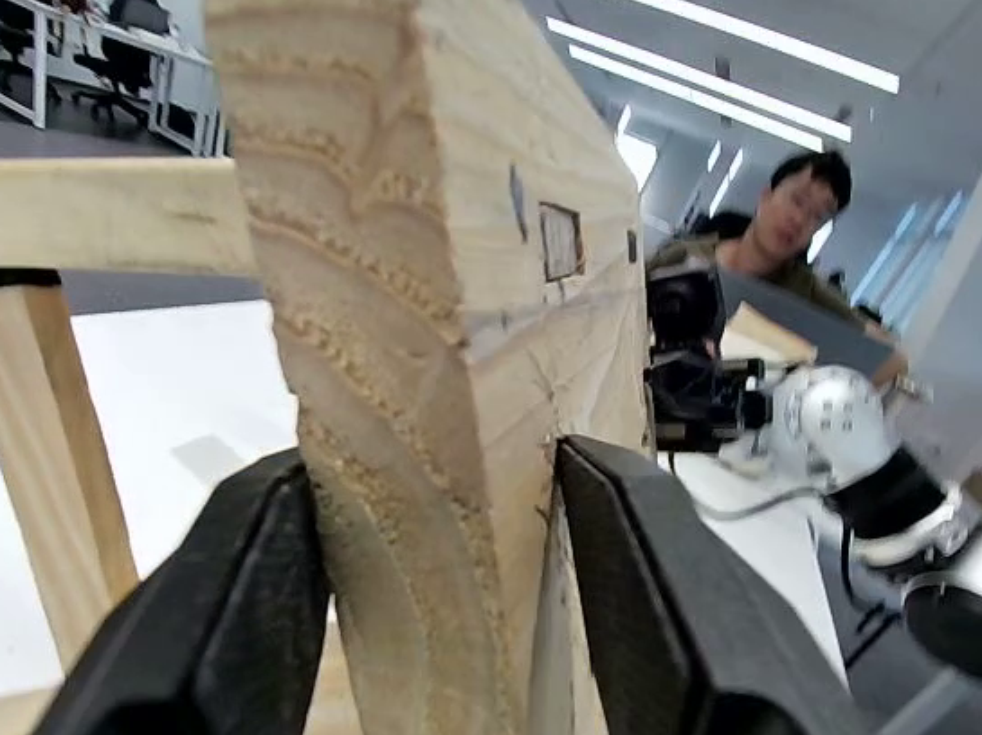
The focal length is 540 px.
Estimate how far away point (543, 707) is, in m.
0.087
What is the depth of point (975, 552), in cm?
34.1
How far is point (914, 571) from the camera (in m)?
0.352
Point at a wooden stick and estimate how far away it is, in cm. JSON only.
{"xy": [146, 211], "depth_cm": 9.7}
